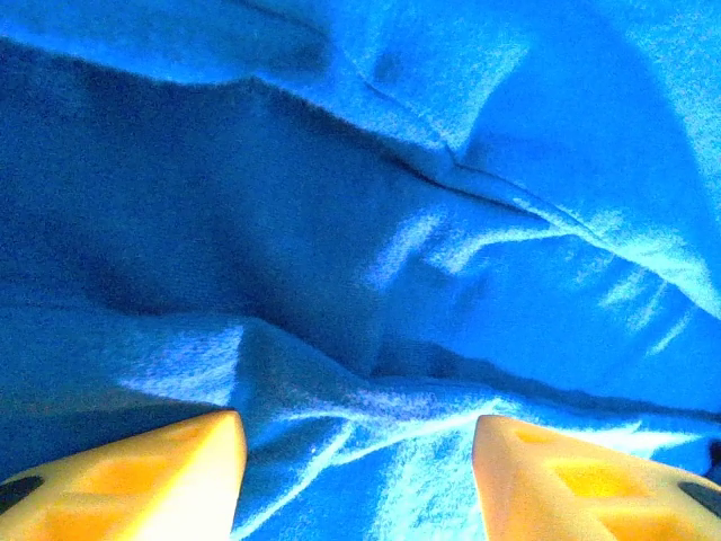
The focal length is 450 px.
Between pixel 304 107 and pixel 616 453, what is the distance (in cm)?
8.1

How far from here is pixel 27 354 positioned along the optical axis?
6.8 cm

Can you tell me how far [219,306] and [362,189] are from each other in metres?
0.037

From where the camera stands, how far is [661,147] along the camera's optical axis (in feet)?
0.421

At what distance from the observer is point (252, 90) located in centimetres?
7.7

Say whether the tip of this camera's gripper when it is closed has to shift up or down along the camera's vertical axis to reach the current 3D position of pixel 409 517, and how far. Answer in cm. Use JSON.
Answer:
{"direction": "down", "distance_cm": 3.3}

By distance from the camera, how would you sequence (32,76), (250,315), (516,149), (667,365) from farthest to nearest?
(667,365)
(516,149)
(250,315)
(32,76)

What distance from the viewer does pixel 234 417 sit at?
0.288 feet

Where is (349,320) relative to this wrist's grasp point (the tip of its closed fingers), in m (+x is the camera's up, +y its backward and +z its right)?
(0.024, -0.002, -0.002)

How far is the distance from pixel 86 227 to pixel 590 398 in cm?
16.1

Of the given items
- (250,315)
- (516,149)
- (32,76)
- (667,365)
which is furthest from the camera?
(667,365)

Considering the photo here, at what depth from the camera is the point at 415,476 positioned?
0.386 feet

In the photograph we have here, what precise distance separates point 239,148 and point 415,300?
0.172 ft

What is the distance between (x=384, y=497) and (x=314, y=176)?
0.083 meters

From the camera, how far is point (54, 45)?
62 mm

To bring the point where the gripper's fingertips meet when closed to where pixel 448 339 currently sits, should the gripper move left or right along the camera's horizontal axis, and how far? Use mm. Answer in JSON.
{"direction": "right", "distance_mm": 24}

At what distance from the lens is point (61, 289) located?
2.81 inches

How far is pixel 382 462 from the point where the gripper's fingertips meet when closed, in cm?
2.3

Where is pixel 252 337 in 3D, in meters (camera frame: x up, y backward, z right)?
(-0.012, -0.086, -0.019)

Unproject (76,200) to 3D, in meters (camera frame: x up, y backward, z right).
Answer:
(0.012, -0.069, -0.044)

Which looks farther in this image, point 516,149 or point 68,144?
point 516,149

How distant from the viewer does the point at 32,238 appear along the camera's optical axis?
68 mm

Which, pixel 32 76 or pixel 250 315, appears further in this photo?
pixel 250 315

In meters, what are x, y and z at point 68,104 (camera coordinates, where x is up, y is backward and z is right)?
(0.025, -0.065, -0.042)

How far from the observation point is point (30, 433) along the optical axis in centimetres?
7.2

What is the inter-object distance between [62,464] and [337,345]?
0.173 feet
